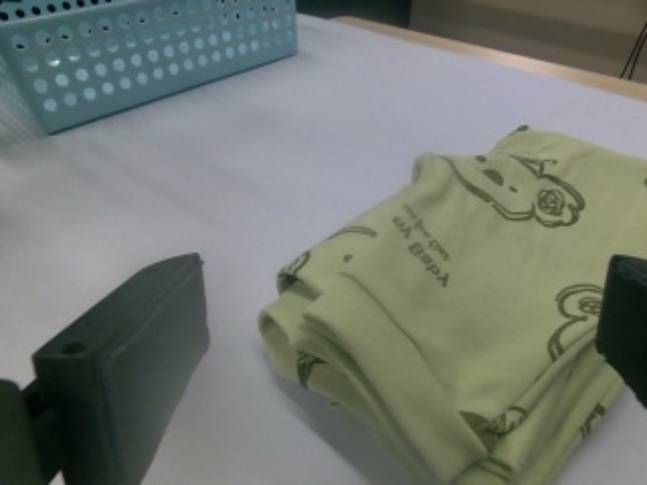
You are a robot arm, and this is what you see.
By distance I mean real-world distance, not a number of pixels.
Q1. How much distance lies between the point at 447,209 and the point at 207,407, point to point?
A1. around 13.2 cm

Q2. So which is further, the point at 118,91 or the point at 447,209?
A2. the point at 118,91

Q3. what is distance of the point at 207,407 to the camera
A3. around 17.7 cm

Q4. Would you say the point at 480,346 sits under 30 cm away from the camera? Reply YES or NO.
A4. YES

